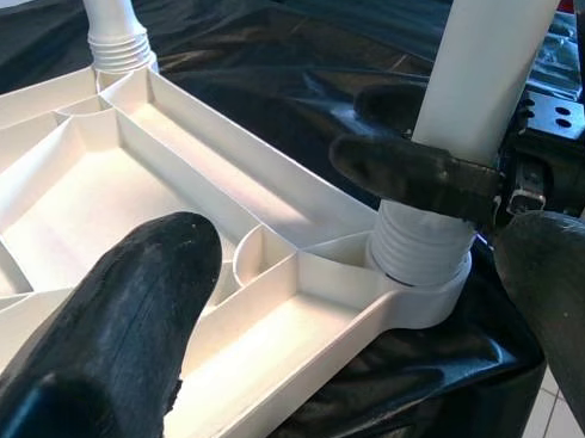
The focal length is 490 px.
Input: camera to the surface at (466, 184) distance pls
Roughly is fine. Spell it out.
Output: one hundred eighty-seven millimetres
Input: What's the distance from my viewpoint to the surface at (523, 106)? Roughly is fine. Spell it out.
Output: one hundred ninety-three millimetres
Input: Please estimate how far the surface at (466, 184) lies from the surface at (369, 210). Roughly is fine. Spell it out.
Output: seventy-eight millimetres
